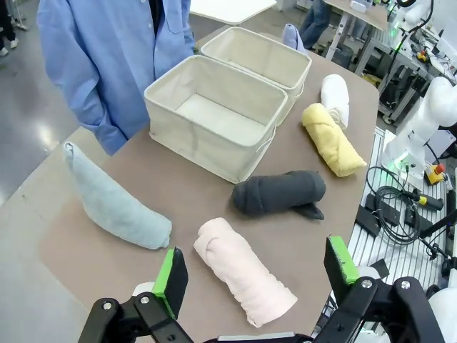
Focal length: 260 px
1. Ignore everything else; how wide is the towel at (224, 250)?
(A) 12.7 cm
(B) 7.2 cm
(B) 7.2 cm
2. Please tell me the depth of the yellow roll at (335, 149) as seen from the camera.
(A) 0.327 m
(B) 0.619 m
(B) 0.619 m
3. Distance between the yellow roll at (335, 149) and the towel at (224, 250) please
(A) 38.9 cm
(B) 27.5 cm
(A) 38.9 cm
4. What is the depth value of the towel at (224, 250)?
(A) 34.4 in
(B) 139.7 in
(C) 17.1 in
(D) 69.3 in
(C) 17.1 in
